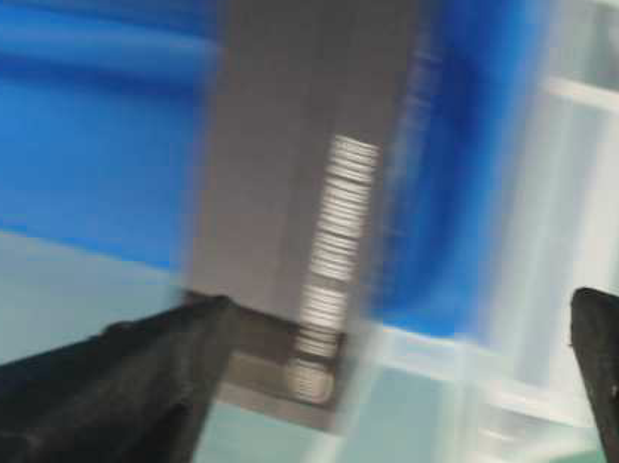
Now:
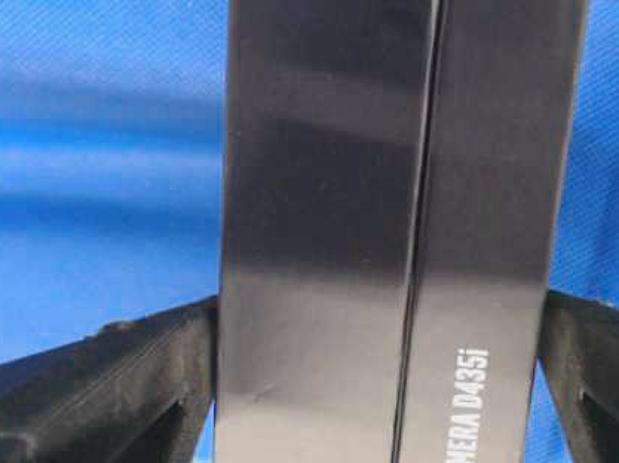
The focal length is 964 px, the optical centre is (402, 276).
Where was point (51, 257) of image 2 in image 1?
[93, 125]
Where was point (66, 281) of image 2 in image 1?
[102, 143]
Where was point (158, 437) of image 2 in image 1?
on the gripper
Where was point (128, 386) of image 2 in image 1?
on the gripper
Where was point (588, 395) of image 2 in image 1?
on the gripper
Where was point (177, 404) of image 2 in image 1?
on the gripper
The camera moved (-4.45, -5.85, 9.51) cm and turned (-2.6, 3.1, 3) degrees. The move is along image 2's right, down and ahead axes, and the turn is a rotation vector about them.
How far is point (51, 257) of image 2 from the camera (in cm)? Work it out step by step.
In image 1: (93, 125)
Lens distortion: small
With the camera's turn undone = (93, 125) rotated by (2.6, -3.1, -3) degrees = (23, 95)
Shift in y = 95 − 257 = -162 px
Pixels from centre = 95 − 276 = -181 px
Depth = (focal length × move down − pixels from centre × move ahead) / shift = (964 × (-5.85) − (-181) × 9.51) / (-162) = (-5639.4 − (-1721.31)) / (-162) = -3918.09 / (-162) = 24.2 cm
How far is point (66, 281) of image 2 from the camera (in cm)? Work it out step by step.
In image 1: (102, 143)
Lens distortion: small
With the camera's turn undone = (102, 143) rotated by (2.6, -3.1, -3) degrees = (33, 113)
Shift in y = 113 − 281 = -168 px
Pixels from centre = 113 − 276 = -163 px
Depth = (focal length × move down − pixels from centre × move ahead) / shift = (964 × (-5.85) − (-163) × 9.51) / (-168) = (-5639.4 − (-1550.13)) / (-168) = -4089.27 / (-168) = 24.3 cm
